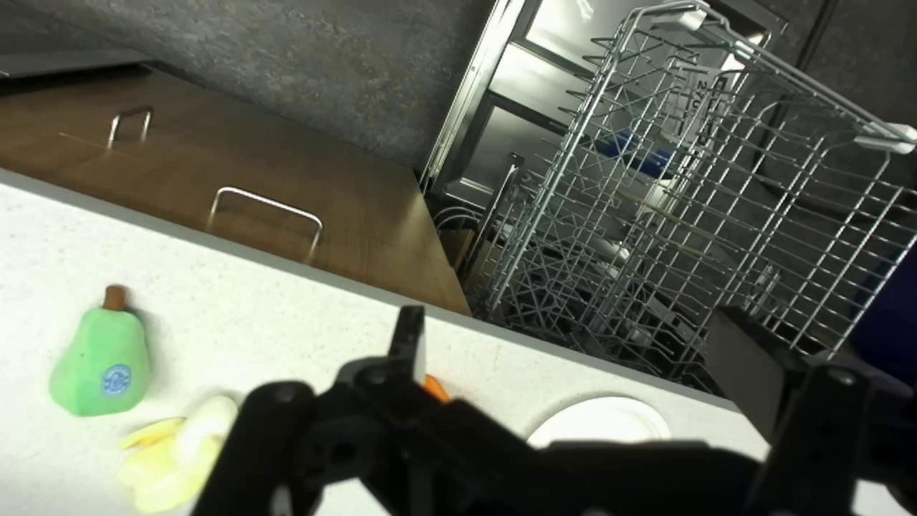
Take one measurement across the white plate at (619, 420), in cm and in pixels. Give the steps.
Physical size ≈ 13.3 cm
Edge pixels: (542, 424), (661, 417)
Apparent size = √((661 - 542)² + (424 - 417)²) = 119 px
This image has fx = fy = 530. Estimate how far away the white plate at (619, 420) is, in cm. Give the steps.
Distance from the camera = focal length · physical size / apparent size = 530 · 13.3 / 119 = 59.2 cm
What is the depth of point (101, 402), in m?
0.401
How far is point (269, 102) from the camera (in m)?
1.233
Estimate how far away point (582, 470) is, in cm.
8.5
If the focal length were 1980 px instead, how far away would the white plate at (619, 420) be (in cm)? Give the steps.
Distance from the camera = focal length · physical size / apparent size = 1980 · 13.3 / 119 = 221.3 cm
